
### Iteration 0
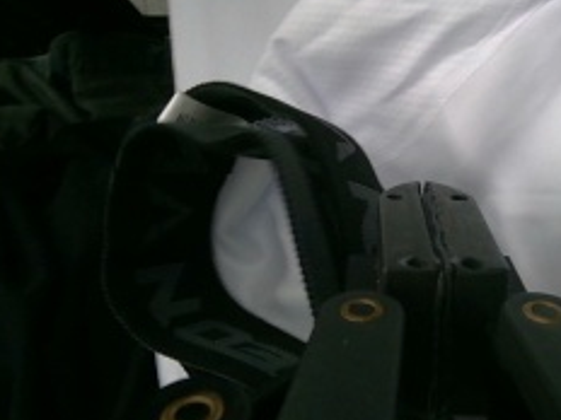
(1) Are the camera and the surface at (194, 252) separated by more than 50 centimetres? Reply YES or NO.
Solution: NO
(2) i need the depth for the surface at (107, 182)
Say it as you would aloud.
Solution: Forty centimetres
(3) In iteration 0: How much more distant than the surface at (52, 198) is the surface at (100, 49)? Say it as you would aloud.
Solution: Thirteen centimetres
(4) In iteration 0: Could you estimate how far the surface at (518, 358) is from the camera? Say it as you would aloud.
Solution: Six centimetres

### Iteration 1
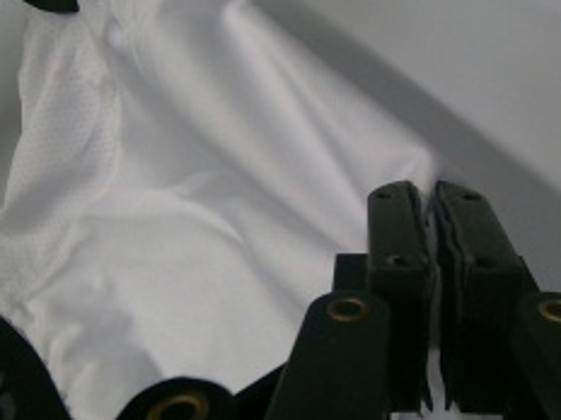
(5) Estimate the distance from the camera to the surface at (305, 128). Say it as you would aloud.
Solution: Thirteen centimetres
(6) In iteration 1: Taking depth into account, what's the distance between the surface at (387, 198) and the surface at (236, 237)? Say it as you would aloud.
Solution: Nine centimetres
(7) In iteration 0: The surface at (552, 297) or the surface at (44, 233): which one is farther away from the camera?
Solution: The surface at (44, 233)
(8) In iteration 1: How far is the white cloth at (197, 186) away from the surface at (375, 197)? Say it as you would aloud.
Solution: Eleven centimetres
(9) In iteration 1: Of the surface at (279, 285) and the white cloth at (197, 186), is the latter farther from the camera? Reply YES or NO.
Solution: YES
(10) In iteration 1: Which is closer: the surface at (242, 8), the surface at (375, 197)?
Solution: The surface at (375, 197)
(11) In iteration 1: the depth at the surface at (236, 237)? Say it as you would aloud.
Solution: Eighteen centimetres
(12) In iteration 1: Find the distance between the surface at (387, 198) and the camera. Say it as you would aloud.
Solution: Nine centimetres
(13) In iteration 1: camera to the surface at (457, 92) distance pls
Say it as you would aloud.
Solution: Eighteen centimetres
